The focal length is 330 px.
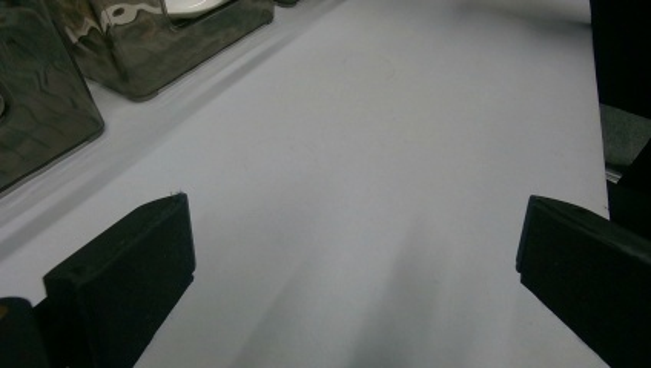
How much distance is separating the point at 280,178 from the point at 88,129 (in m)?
0.105

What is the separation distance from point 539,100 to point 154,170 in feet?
0.886

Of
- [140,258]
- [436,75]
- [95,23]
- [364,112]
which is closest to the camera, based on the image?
[140,258]

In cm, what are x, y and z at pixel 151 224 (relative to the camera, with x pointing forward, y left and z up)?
(6.8, 3.6, -0.8)

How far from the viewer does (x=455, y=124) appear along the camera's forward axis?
0.727 ft

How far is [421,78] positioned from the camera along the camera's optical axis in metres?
0.254

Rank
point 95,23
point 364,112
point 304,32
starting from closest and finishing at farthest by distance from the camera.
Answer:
point 95,23, point 364,112, point 304,32

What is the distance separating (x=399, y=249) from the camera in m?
0.157

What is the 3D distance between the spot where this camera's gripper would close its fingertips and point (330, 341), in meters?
0.055

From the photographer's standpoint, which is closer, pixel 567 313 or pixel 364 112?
pixel 567 313

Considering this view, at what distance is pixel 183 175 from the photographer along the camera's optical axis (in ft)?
0.560

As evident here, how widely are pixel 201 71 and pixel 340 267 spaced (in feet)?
0.553

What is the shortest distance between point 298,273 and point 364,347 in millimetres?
39

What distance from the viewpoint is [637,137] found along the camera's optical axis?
3.453ft

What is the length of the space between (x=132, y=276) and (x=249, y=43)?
235 millimetres

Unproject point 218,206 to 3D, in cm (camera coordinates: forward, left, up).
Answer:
(16.1, 5.2, -1.1)

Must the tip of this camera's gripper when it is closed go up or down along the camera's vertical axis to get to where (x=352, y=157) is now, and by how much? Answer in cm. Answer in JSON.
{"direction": "up", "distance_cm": 2.3}

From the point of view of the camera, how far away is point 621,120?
105.1 cm

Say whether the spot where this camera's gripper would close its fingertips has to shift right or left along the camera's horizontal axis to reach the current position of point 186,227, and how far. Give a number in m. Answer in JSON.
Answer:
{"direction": "left", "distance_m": 0.042}

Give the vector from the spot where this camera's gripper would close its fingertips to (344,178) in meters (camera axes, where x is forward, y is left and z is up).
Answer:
(0.068, -0.001, 0.010)

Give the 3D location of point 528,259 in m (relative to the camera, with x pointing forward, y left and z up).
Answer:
(0.081, -0.050, -0.019)

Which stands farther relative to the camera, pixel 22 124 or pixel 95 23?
pixel 95 23

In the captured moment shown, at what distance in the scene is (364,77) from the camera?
0.807ft

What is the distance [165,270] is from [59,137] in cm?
14.0

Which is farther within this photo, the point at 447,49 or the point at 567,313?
the point at 447,49

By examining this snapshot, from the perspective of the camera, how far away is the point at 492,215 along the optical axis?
0.578 feet

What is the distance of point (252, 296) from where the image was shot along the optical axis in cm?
13.5
